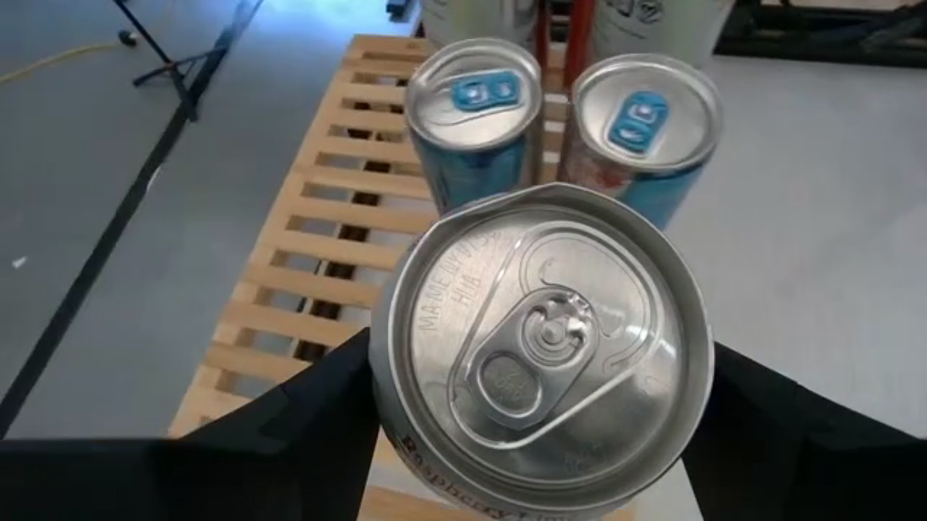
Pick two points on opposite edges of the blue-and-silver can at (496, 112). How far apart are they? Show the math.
Actual size ~ 4.7 cm
Edges: (413, 140), (543, 97)
Size in pixels = sqrt((543 - 413)**2 + (140 - 97)**2) = 137 px
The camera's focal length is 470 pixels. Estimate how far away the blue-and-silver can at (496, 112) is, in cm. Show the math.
Distance from the camera = focal length * actual size / size in pixels = 470 * 4.7 / 137 = 16.1 cm
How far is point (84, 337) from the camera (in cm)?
132.6
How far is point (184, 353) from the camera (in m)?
1.272
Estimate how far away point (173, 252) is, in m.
1.421
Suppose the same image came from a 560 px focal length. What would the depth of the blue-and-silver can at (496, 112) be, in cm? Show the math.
Distance from the camera = focal length * actual size / size in pixels = 560 * 4.7 / 137 = 19.2 cm
